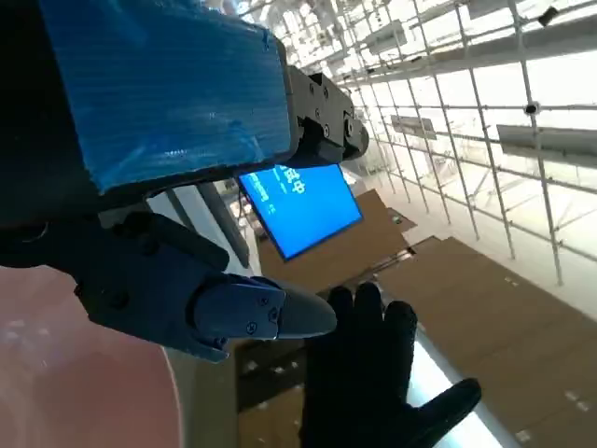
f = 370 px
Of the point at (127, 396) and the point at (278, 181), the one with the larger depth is the point at (278, 181).
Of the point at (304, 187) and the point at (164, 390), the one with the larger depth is the point at (304, 187).
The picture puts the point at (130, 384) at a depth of 11.9 inches.
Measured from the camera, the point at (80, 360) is 11.7 inches away.
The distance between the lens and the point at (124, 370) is 12.0 inches.
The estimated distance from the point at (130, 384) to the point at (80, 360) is 1.7 inches.
